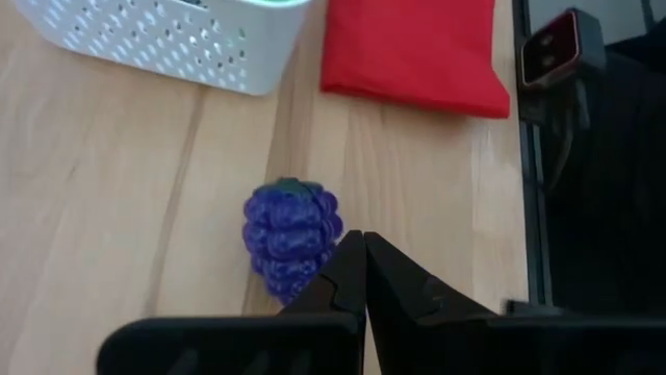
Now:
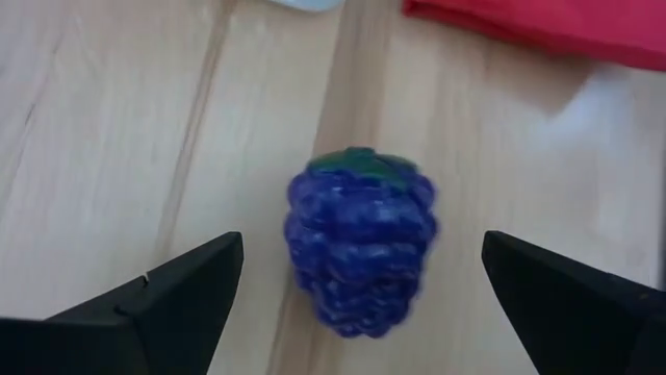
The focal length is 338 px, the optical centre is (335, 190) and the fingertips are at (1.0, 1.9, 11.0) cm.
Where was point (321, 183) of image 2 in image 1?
[262, 198]
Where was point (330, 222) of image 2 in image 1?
[267, 221]
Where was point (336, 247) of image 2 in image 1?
[273, 236]
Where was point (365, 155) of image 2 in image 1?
[291, 181]
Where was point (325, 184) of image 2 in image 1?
[264, 199]
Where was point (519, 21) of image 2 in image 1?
[393, 91]
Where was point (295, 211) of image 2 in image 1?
[248, 220]
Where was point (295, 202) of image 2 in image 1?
[248, 214]
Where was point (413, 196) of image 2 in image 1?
[317, 202]
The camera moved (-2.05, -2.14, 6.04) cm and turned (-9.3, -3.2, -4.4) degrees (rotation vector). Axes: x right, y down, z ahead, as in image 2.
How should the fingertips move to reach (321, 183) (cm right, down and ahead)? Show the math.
In image 1: (262, 198)
Lens distortion: small
With the camera's turn undone = (262, 198) rotated by (9.3, 3.2, 4.4) degrees = (283, 138)
Parallax in y = 138 - 183 = -45 px
Pixels from centre = 138 - 190 = -52 px
Depth = (focal length * move down - pixels from centre * move ahead) / parallax = (338 * (-2.14) - (-52) * 6.04) / (-45) = (-723.32 - (-314.08)) / (-45) = -409.24 / (-45) = 9.1 cm
Right of the camera = (x - centre x) * depth / focal length = (321 - 335) * 9.1 / 338 = -0.4 cm
Down from the camera = (y - centre y) * depth / focal length = (183 - 190) * 9.1 / 338 = -0.2 cm
Offset = (right, down, depth) - fingertips = (-0.4, -0.2, 9.1) - (1.0, 1.9, 11.0) = (-1.4, -2.1, -1.9) cm
Between the fingers? no
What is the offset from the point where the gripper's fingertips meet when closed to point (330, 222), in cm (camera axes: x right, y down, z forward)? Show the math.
In image 1: (267, 221)
Lens distortion: small
With the camera's turn undone = (267, 221) rotated by (9.3, 3.2, 4.4) degrees = (286, 161)
Parallax in y = 161 - 222 = -61 px
Pixels from centre = 161 - 190 = -29 px
Depth = (focal length * move down - pixels from centre * move ahead) / parallax = (338 * (-2.14) - (-29) * 6.04) / (-61) = (-723.32 - (-175.16)) / (-61) = -548.16 / (-61) = 9.0 cm
Right of the camera = (x - centre x) * depth / focal length = (330 - 335) * 9.0 / 338 = -0.1 cm
Down from the camera = (y - centre y) * depth / focal length = (222 - 190) * 9.0 / 338 = 0.9 cm
Offset = (right, down, depth) - fingertips = (-0.1, 0.9, 9.0) - (1.0, 1.9, 11.0) = (-1.1, -1.0, -2.0) cm
Between the fingers? maybe
